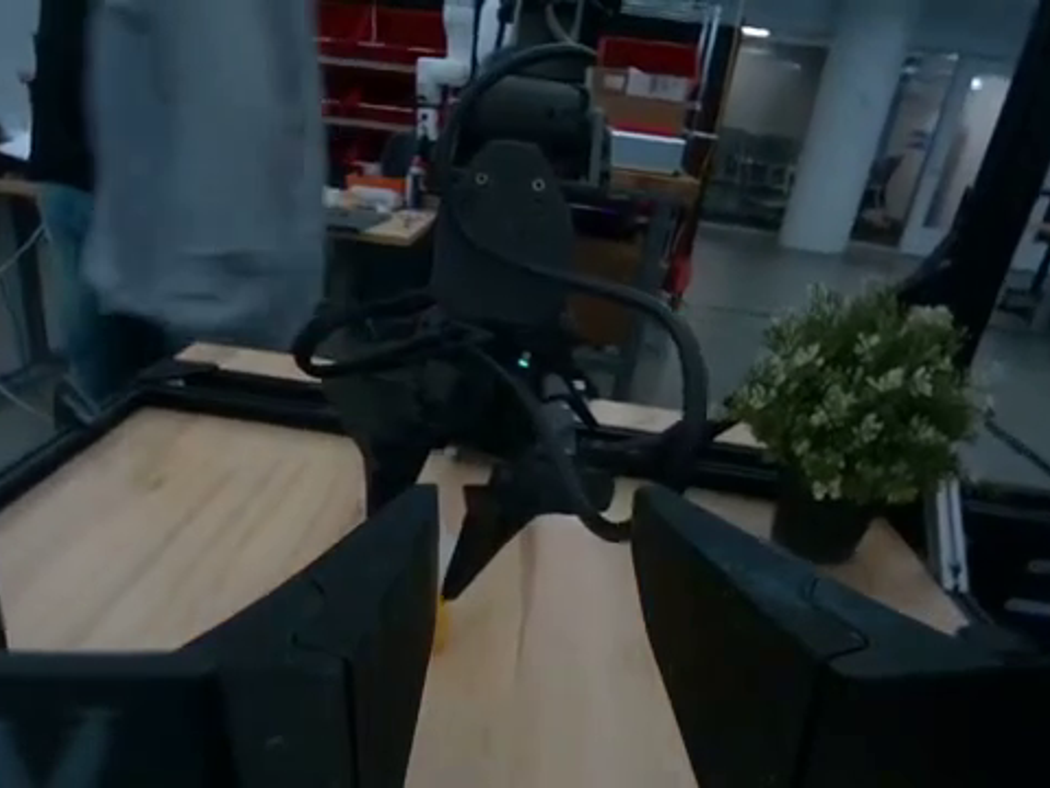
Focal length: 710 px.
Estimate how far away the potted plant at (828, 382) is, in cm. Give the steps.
Real span ≈ 15.8 cm
Endpoints: (781, 320), (916, 498)
Span in the image = sqrt((916 - 781)^2 + (498 - 320)^2) = 223 px
Depth = focal length * real span / span in the image = 710 * 15.8 / 223 = 50.3 cm
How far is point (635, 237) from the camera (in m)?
2.824
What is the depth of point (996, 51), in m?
4.629
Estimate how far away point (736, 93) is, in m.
4.807
